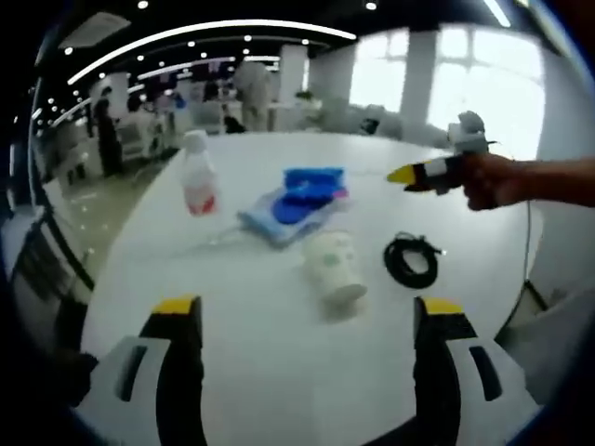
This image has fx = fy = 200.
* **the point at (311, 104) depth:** 293.4 cm
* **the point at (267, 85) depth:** 215.4 cm
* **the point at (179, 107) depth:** 238.4 cm
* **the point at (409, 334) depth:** 19.3 cm
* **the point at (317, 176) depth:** 41.2 cm
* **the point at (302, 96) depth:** 303.6 cm
